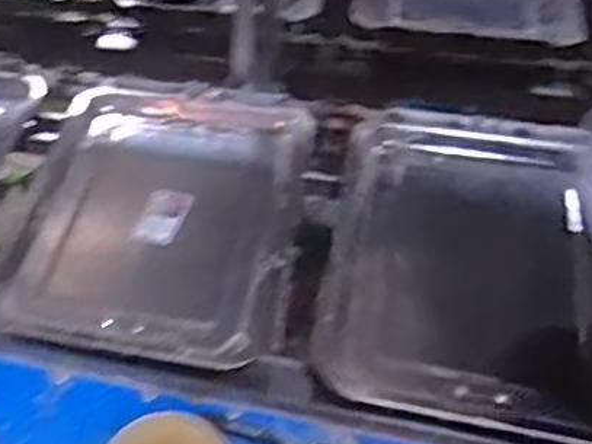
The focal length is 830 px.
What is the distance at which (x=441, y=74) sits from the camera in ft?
3.78

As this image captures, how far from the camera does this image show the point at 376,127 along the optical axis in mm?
906

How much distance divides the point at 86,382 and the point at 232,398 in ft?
0.43

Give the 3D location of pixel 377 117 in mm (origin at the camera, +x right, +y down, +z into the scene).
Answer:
(83, -111, 907)

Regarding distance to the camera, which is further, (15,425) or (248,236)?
(248,236)

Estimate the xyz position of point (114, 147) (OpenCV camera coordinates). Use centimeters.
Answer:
(-20.5, -8.4, 91.5)

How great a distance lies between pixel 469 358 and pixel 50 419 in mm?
437

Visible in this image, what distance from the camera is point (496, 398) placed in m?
0.70

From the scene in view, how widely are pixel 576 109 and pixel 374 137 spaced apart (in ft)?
1.15

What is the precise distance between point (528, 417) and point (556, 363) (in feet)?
0.64

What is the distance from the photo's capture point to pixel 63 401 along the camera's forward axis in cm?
70.3

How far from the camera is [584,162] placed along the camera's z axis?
0.89 meters

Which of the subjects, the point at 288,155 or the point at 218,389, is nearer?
the point at 218,389

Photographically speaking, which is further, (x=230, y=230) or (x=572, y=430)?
(x=230, y=230)

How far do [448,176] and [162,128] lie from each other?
1.023ft

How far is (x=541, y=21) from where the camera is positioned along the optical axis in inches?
46.28

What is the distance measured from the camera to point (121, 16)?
1.08 metres

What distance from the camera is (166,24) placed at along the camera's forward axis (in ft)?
3.52

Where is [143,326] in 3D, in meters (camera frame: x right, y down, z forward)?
(-0.135, 0.093, 0.722)

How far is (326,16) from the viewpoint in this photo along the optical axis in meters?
1.06

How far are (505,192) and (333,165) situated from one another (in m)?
0.17
